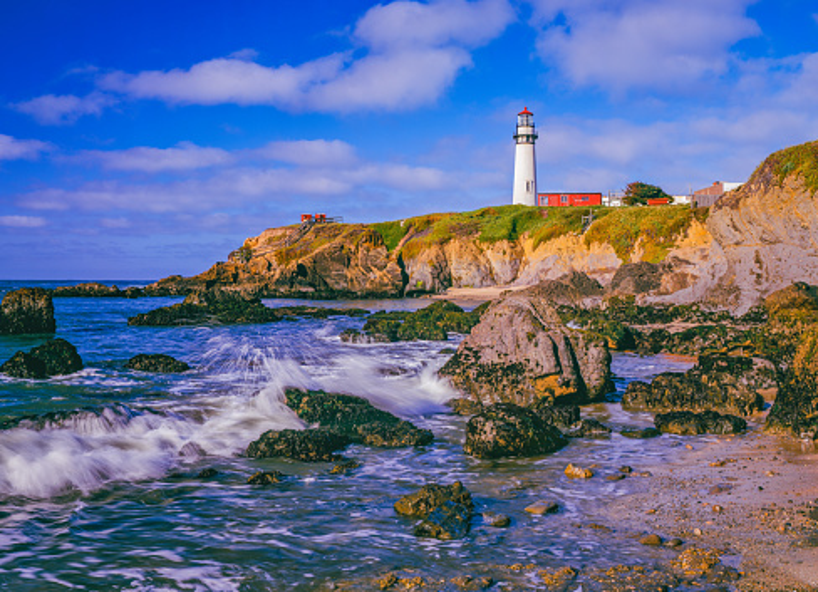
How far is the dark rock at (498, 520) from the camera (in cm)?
574.2
